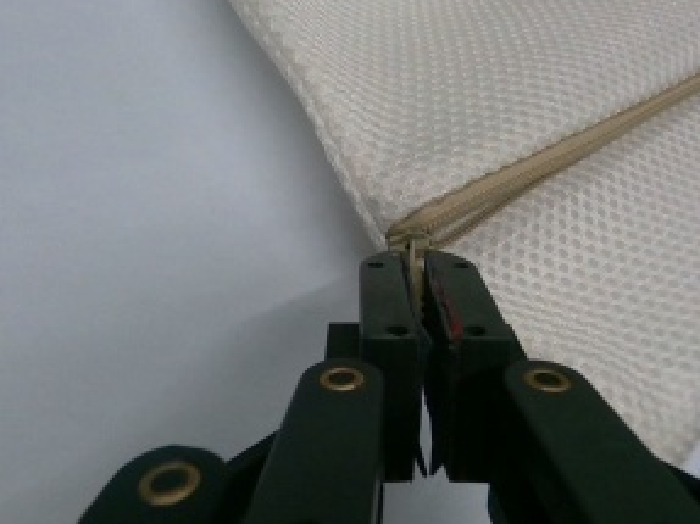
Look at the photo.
distant one of the teeth at pixel [598, 140], the spot at [354, 398]: the teeth at pixel [598, 140]
distance between the teeth at pixel [598, 140] and the spot at [498, 84]: 3.8 cm
the spot at [498, 84] depth from viewpoint: 17.0 cm
direct distance the spot at [462, 174]–the spot at [354, 398]: 9.1 cm
the spot at [464, 361] depth (from camera): 7.7 cm
range to the spot at [471, 179]: 14.4 cm
